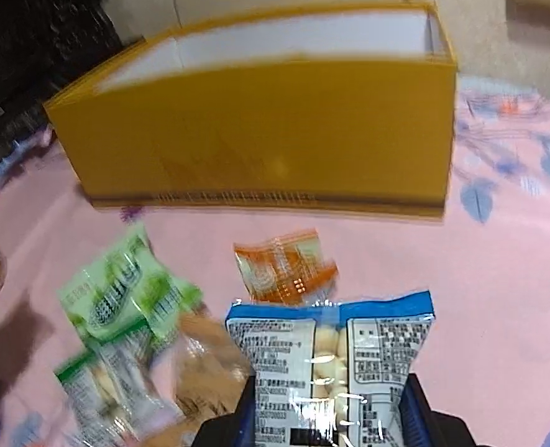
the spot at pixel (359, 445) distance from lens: 0.087 m
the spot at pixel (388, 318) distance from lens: 0.114 m
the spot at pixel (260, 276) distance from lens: 0.212 m
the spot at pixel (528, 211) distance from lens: 0.243 m
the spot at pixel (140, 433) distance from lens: 0.156 m
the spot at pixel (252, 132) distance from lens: 0.250 m
